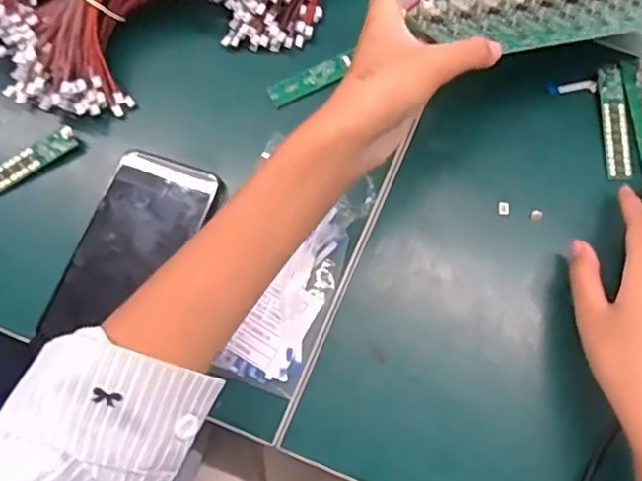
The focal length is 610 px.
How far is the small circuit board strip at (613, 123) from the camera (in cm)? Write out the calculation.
Endpoints: (608, 65), (622, 182)
Real size ~ 8.5 cm
Size in the image = sqrt((622 - 608)**2 + (182 - 65)**2) = 118 px
Depth = focal length * real size / size in the image = 610 * 8.5 / 118 = 43.9 cm
